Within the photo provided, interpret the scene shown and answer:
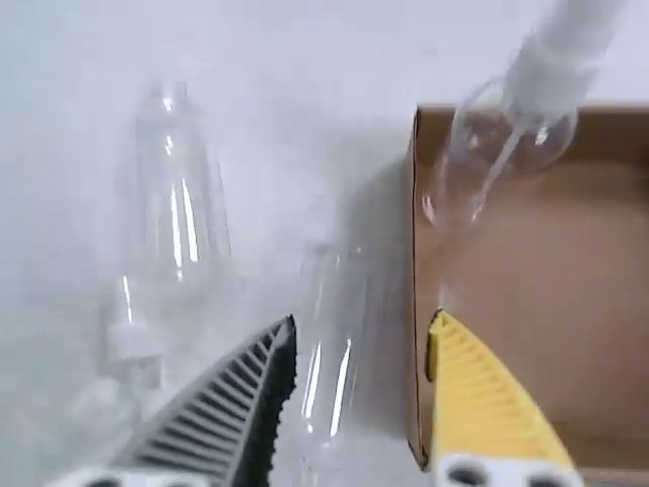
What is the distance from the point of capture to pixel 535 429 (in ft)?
0.293

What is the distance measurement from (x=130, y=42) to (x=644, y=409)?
34.7 centimetres

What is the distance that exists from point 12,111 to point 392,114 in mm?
226

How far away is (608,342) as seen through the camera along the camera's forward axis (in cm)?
22.1

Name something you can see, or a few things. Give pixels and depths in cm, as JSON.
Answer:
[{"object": "uncapped bottle", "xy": [325, 386], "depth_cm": 22.0}]

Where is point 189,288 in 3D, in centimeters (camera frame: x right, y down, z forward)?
(-7.0, 2.3, 23.5)

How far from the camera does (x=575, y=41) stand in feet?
0.399

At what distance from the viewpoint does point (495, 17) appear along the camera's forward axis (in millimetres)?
286

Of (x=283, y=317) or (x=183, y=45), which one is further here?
(x=183, y=45)

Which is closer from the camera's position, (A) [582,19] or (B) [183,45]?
(A) [582,19]

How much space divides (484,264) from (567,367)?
0.201 ft

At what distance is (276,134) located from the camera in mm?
263

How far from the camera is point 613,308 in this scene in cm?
22.5

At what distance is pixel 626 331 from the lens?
0.729 ft

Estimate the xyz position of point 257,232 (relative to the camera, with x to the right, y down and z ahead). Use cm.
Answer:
(-3.7, -0.6, 24.3)

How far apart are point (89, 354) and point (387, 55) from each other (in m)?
0.234

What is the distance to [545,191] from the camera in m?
0.245

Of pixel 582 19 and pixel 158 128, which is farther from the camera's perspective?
pixel 158 128
